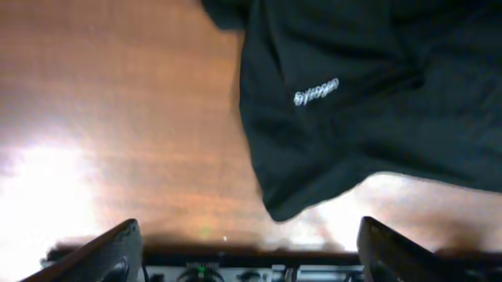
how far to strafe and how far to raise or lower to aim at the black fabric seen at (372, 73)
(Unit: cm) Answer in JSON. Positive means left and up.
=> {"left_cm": -13.3, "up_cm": 1.7}
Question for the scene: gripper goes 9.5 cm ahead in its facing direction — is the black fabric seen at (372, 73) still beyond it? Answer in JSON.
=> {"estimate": true}
